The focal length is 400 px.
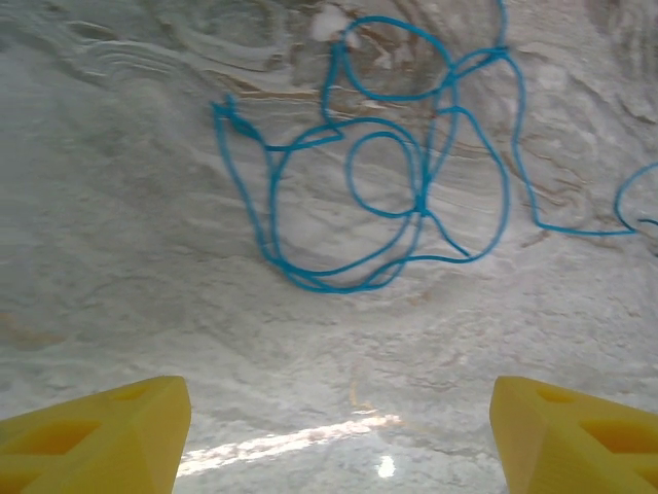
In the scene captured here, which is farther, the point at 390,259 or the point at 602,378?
the point at 602,378

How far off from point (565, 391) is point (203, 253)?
4.86 inches

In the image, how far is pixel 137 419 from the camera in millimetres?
72

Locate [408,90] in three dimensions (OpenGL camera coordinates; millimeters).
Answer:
(35, 74, -190)

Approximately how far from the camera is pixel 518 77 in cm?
21.7

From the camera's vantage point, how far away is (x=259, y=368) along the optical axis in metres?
0.159

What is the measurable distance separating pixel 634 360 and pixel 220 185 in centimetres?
26.0

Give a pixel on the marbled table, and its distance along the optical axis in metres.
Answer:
(123, 257), 0.143 metres

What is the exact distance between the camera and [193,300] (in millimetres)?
151

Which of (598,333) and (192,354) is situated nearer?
(192,354)

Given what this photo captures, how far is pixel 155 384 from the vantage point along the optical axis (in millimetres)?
84

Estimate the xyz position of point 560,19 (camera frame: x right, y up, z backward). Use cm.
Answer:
(13.1, 13.2, -23.1)

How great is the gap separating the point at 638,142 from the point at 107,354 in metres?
0.312

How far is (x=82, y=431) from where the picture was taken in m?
0.072

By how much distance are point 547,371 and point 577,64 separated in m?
0.177

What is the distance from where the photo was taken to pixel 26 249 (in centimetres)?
13.2

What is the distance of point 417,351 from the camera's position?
0.186 meters
